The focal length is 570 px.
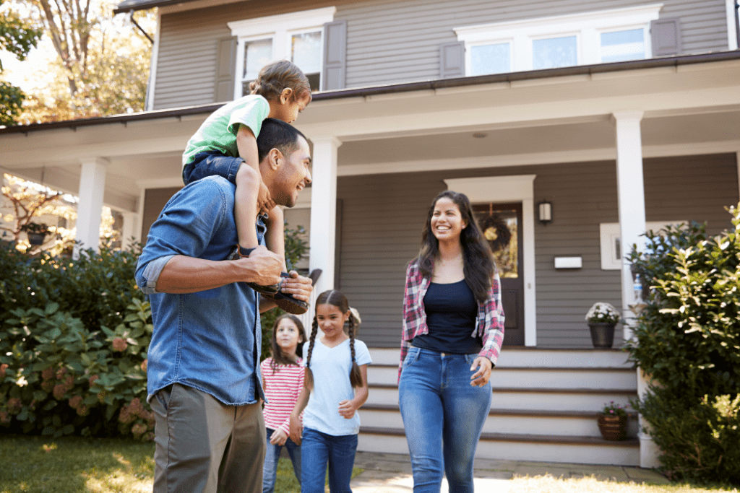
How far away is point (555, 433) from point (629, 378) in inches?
39.0

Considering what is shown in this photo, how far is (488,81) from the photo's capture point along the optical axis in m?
6.27

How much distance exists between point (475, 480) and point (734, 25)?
24.1ft

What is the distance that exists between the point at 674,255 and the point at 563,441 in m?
1.93

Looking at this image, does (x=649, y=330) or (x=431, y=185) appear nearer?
(x=649, y=330)

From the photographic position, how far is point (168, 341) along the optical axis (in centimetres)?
135

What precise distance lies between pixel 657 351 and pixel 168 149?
6602 millimetres

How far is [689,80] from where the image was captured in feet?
19.9

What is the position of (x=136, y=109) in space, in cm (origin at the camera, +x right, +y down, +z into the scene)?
(-746, -440, 1828)

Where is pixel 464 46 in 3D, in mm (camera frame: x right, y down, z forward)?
(1495, -3174, 9055)

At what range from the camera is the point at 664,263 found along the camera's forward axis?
517cm

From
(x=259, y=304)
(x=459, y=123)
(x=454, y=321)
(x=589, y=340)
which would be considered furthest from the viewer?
(x=589, y=340)

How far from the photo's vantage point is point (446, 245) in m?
3.05

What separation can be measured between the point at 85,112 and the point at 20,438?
14.2 m

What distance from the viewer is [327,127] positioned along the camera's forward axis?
7281 mm

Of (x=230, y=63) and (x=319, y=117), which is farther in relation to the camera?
(x=230, y=63)

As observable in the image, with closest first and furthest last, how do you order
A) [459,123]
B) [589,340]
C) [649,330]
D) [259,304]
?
1. [259,304]
2. [649,330]
3. [459,123]
4. [589,340]

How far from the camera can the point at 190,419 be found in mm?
1283

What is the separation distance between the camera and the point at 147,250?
4.19 ft

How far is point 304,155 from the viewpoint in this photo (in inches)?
64.0

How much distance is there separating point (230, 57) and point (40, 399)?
685 centimetres

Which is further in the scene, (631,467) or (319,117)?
(319,117)

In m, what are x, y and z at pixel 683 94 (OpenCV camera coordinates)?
(3.44, -1.67, 6.26)
